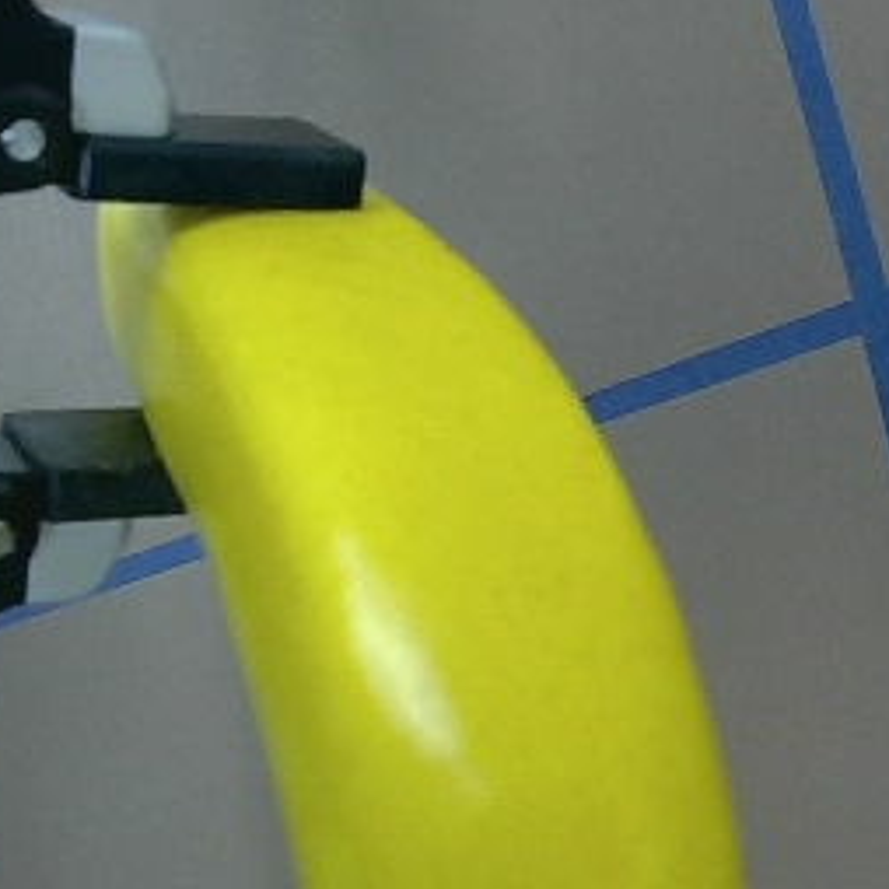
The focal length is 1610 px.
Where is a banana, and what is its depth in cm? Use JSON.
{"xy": [477, 694], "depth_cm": 13.8}
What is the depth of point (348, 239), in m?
0.184
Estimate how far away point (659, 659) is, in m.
0.143
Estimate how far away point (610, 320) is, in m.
0.484
